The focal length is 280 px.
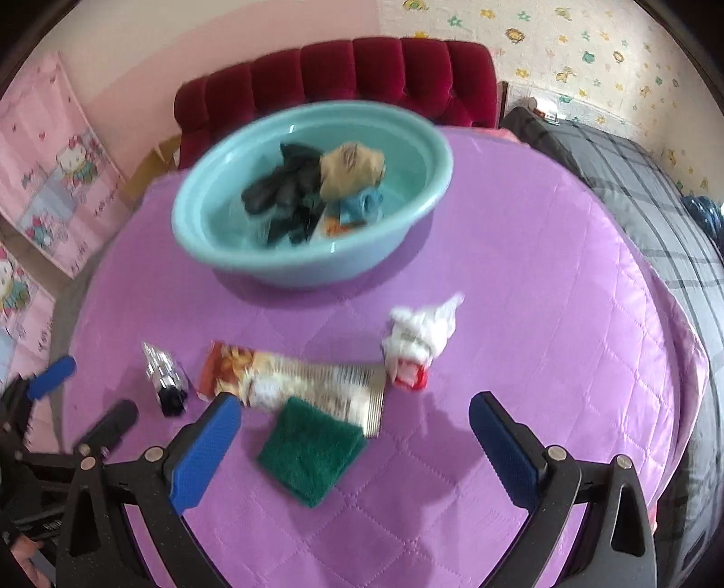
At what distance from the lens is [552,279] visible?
0.230m

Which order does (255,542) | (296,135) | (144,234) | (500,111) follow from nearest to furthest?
(255,542) → (296,135) → (144,234) → (500,111)

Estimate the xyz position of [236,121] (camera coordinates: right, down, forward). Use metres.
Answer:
(-0.442, -0.704, 0.769)

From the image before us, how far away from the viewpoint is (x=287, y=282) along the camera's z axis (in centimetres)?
23.0

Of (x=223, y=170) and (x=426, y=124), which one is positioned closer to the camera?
(x=426, y=124)

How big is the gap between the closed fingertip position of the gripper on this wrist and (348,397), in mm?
73

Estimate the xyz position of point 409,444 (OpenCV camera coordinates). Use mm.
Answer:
(39, 98, 190)

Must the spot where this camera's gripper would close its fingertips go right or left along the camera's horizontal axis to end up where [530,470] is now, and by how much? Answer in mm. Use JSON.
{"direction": "right", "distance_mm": 50}

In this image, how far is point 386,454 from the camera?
7.42 inches

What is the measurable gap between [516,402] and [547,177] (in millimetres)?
327

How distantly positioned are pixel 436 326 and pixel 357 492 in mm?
137

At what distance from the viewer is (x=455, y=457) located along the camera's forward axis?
0.179 m

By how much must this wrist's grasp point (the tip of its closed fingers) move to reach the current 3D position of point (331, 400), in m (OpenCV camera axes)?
(-0.020, 0.028, 0.069)

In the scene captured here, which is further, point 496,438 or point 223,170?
point 223,170

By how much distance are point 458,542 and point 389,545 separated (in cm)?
5.3

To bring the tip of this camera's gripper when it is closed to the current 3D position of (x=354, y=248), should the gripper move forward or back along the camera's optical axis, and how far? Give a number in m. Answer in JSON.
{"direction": "forward", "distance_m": 0.032}

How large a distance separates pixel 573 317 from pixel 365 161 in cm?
24.2

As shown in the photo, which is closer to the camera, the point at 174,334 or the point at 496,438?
the point at 496,438

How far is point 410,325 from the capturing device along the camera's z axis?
0.187 meters

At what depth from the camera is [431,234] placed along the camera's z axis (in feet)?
0.908

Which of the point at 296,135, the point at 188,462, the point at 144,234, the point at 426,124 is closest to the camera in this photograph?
the point at 188,462

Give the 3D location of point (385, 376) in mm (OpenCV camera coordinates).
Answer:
(22, 48, 210)

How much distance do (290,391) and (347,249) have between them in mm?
118

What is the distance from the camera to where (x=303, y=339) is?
0.240 metres

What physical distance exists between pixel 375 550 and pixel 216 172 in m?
0.399

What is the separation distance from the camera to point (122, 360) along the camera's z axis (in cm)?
24.1

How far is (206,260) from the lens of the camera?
0.171 metres
